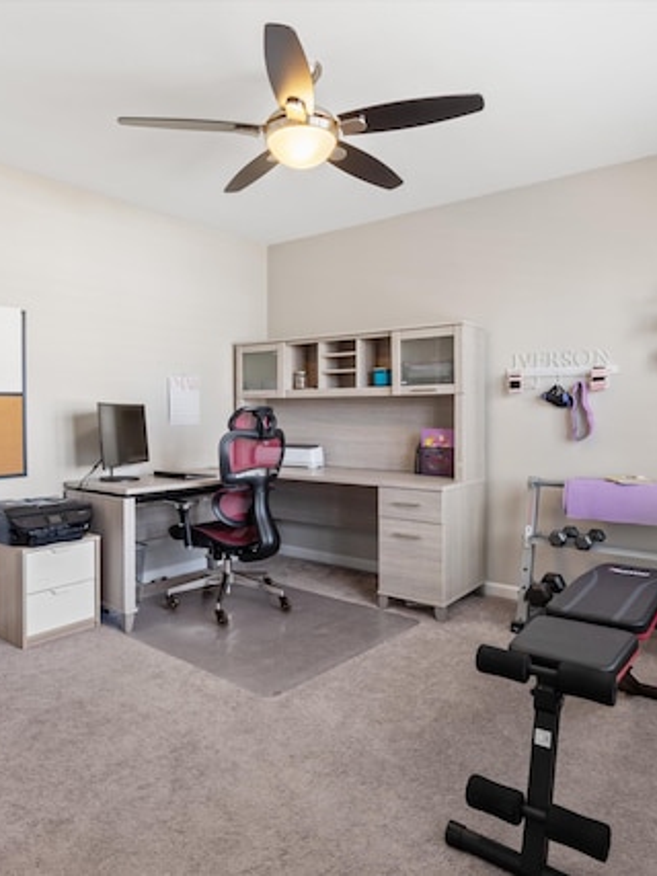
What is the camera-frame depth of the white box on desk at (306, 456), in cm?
465.6
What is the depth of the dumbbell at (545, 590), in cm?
343.8
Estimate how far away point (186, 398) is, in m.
4.656
